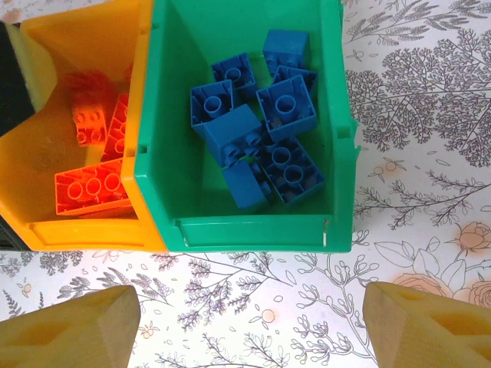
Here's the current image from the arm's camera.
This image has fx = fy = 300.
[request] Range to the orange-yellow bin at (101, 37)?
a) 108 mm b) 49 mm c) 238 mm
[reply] c) 238 mm
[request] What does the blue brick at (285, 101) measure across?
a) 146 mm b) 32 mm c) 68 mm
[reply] b) 32 mm
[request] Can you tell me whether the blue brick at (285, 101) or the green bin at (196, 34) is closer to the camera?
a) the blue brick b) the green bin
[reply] a) the blue brick
